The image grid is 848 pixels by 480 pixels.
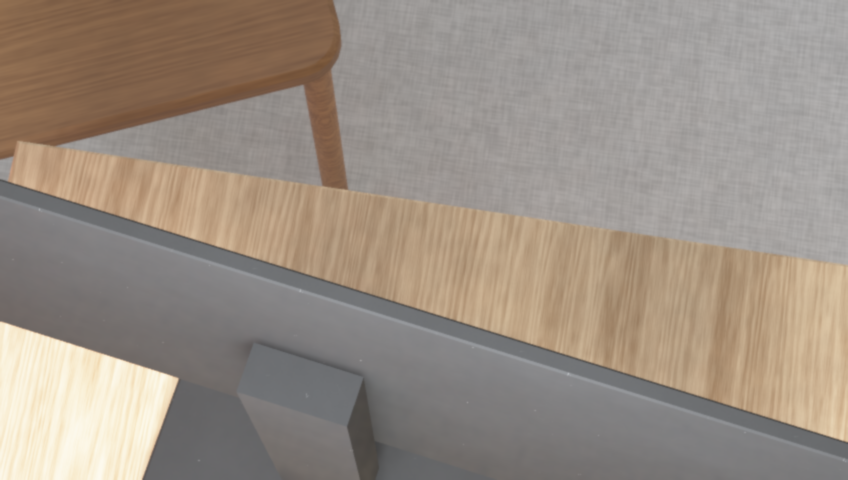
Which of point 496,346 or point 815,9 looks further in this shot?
point 815,9

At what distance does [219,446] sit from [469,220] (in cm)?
21.6

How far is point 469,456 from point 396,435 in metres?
0.042

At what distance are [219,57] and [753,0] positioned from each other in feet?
2.554

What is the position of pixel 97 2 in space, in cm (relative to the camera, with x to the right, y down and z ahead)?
(-29.7, -21.6, 164.0)

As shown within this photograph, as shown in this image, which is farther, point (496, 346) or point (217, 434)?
point (217, 434)

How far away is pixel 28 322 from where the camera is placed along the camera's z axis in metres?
1.021

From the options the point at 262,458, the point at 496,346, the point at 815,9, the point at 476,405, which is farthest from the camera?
the point at 815,9

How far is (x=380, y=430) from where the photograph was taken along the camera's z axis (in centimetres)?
99.0

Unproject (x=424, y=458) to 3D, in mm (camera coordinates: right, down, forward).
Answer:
(0, 135, 1115)

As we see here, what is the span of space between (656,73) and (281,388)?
4.364 ft

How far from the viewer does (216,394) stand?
1.126 m

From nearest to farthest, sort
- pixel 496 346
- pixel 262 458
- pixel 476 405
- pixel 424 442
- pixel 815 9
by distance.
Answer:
pixel 496 346 → pixel 476 405 → pixel 424 442 → pixel 262 458 → pixel 815 9

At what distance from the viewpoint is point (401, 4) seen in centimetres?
213.7

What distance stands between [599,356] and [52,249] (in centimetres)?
43.9

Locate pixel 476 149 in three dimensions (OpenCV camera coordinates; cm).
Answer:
(6.1, -10.5, 208.5)

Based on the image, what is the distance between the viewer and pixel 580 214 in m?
2.063

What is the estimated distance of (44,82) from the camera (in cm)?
161.8

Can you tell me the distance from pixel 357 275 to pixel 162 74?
1.736 ft

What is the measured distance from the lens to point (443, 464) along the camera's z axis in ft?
3.653

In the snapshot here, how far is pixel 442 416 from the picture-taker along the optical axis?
0.894 meters

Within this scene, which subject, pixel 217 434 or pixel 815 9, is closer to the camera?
pixel 217 434

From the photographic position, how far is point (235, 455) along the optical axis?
111.5cm
